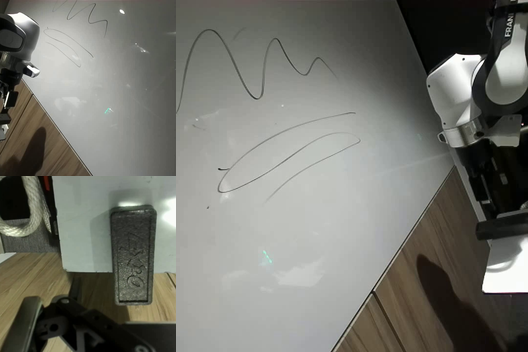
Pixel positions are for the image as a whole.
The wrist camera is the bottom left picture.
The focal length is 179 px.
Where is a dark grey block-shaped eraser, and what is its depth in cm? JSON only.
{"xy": [133, 254], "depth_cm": 21.3}
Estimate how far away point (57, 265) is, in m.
1.002
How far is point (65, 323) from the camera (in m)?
0.113
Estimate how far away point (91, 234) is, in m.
0.237
